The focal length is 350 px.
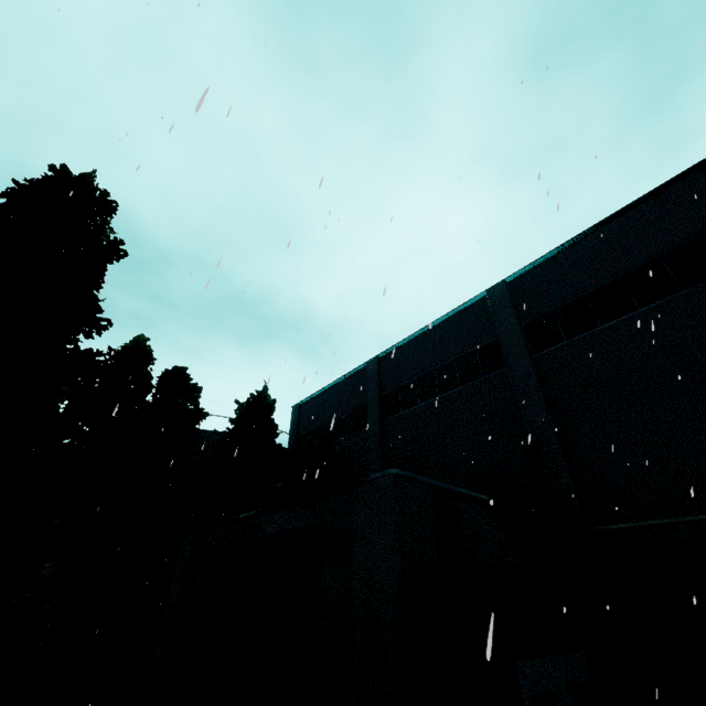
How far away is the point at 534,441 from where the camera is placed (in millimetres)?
11977

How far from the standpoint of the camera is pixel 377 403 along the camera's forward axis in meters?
18.9

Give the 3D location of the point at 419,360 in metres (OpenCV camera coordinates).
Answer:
(3.41, 0.37, 18.06)

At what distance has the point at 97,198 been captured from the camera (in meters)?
9.88

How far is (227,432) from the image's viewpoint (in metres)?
16.0

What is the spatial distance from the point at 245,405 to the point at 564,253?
15281mm

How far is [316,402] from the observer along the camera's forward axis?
24.2 meters

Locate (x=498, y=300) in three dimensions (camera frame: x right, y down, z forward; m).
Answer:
(6.36, -2.30, 15.48)

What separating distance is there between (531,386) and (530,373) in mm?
528

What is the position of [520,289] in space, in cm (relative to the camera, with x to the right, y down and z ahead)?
(714, -271, 1508)

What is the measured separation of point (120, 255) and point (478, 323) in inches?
544

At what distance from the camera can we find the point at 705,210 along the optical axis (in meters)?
11.0

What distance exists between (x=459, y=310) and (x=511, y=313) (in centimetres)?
296

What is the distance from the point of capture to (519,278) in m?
15.3

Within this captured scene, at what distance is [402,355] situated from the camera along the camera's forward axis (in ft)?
63.1

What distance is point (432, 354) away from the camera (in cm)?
1750
